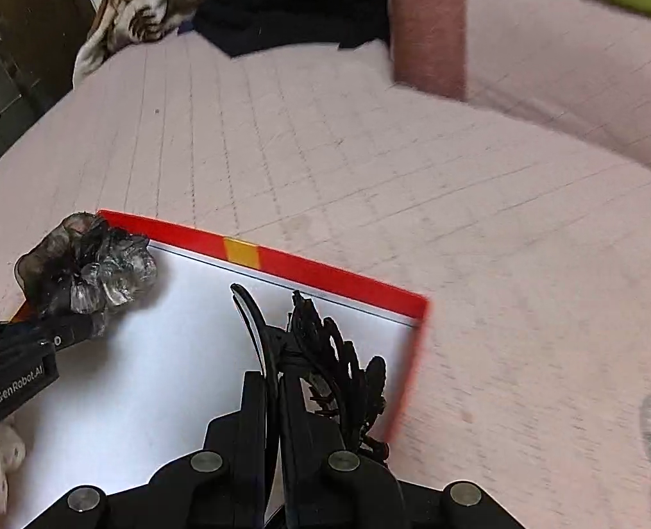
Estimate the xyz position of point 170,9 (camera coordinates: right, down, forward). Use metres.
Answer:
(-0.247, -0.448, 0.539)

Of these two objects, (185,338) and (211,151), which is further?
(211,151)

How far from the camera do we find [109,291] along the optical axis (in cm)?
22.3

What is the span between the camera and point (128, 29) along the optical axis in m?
0.537

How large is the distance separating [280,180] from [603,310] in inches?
10.83

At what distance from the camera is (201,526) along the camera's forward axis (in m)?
0.061

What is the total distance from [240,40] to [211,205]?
31.1 cm

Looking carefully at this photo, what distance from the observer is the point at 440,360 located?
220 millimetres

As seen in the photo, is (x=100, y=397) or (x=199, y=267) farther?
(x=199, y=267)

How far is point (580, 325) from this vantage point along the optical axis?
0.726 ft

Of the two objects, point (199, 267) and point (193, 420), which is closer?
point (193, 420)

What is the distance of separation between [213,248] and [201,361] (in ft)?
0.259

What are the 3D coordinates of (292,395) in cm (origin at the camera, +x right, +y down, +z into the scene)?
(-0.9, 3.7, 10.8)

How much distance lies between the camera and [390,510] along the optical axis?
6.2 cm

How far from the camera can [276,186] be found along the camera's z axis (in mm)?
324

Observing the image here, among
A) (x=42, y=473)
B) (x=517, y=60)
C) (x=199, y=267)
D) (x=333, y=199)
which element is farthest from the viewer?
(x=517, y=60)

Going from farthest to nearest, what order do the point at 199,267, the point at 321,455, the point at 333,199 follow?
the point at 333,199 > the point at 199,267 > the point at 321,455

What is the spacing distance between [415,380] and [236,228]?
17.5cm

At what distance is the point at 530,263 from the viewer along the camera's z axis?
0.254m

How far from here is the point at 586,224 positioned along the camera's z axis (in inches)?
10.63

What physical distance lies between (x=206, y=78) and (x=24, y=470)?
0.468 meters

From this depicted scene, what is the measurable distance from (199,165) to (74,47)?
85.5 centimetres

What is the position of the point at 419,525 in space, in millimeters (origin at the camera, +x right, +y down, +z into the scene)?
(21, 52, 66)
